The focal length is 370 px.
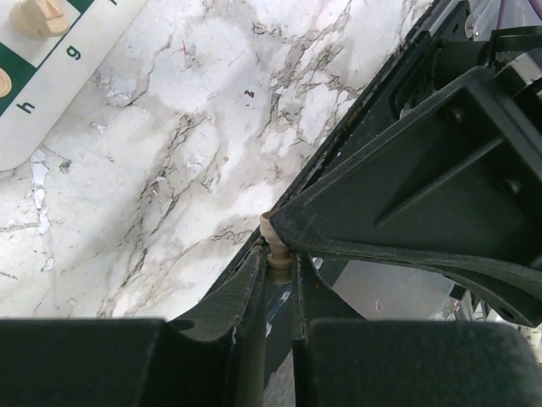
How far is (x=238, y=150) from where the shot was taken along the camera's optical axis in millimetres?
293

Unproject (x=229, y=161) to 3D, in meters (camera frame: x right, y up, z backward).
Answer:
(-0.031, 0.033, -0.291)

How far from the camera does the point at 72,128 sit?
21.4 centimetres

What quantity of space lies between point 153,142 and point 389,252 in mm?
180

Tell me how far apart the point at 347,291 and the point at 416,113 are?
0.362m

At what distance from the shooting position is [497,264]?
0.369 ft

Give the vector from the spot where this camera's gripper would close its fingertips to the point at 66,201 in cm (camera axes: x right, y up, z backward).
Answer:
(-12.3, 2.2, -7.3)

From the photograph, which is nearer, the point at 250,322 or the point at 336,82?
the point at 250,322

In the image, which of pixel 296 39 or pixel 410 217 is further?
pixel 296 39

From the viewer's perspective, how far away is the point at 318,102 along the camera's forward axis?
13.30 inches

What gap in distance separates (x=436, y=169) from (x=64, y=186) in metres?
0.200

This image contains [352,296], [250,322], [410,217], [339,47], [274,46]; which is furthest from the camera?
[352,296]

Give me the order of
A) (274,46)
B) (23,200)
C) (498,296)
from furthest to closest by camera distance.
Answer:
(274,46) → (23,200) → (498,296)

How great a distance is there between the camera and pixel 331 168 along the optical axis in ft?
1.235

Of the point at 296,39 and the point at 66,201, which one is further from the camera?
the point at 296,39

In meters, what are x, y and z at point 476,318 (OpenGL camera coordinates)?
(0.483, -0.270, -0.820)

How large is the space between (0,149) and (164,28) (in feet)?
0.373

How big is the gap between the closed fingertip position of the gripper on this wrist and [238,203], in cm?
16.2

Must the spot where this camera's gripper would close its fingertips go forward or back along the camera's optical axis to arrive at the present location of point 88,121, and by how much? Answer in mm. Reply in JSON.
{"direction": "forward", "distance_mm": 70}

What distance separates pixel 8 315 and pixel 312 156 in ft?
0.838

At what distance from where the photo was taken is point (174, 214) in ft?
0.887

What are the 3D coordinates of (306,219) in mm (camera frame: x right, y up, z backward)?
(12, -5, -127)

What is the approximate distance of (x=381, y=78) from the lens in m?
0.394

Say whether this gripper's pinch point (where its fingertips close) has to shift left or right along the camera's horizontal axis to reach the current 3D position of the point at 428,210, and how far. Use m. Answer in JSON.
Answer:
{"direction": "right", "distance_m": 0.050}

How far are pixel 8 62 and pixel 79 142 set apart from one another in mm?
48

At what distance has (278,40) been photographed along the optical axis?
0.290 metres

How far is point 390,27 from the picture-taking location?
1.249 feet
